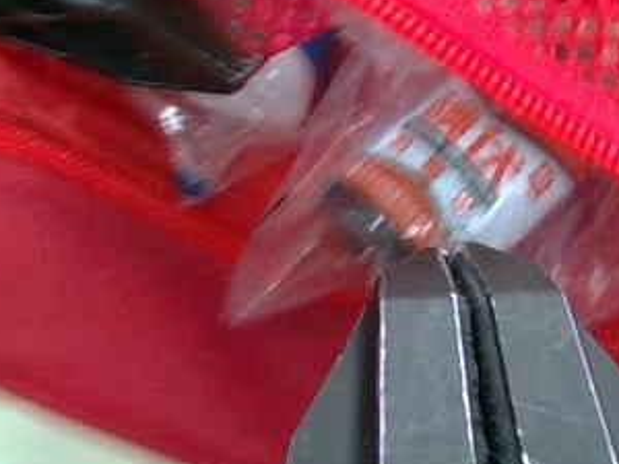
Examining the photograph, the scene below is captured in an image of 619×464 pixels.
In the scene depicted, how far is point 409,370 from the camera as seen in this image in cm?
6.7

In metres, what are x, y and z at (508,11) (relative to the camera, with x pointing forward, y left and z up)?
(0.120, -0.030, 0.033)

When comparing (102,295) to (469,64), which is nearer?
(469,64)

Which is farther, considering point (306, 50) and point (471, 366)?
point (306, 50)

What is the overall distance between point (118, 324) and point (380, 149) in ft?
0.16

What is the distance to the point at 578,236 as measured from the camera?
11.6 centimetres

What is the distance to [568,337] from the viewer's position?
7.0cm

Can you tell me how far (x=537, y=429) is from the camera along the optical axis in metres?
0.06

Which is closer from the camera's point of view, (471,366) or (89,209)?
(471,366)

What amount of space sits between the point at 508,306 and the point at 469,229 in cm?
4.0

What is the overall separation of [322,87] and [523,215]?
0.04 m

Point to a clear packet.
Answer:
[450,174]

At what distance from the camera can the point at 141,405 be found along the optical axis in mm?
124

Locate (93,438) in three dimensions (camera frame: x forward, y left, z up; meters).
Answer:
(0.123, 0.032, -0.031)

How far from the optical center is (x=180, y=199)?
135 mm

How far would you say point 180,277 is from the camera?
0.13 metres

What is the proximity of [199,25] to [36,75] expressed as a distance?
0.04 m

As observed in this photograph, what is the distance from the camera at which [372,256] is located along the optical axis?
0.12 meters
